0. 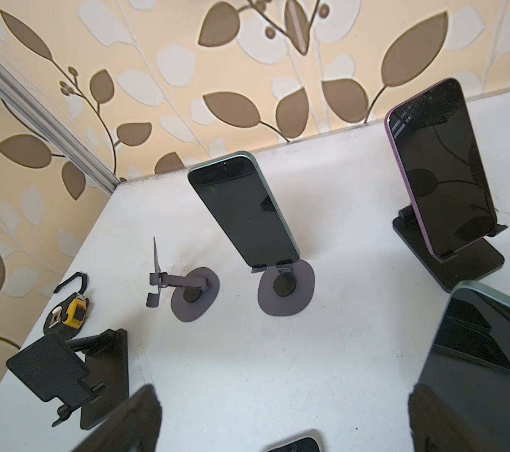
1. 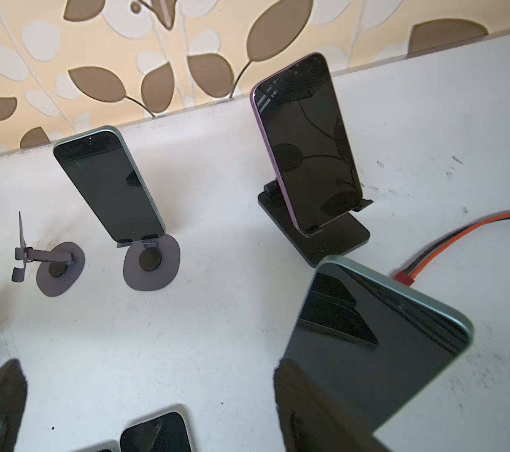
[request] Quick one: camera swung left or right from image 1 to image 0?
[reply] left
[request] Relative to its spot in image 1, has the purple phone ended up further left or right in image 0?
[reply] right
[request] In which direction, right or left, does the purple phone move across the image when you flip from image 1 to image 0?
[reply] right
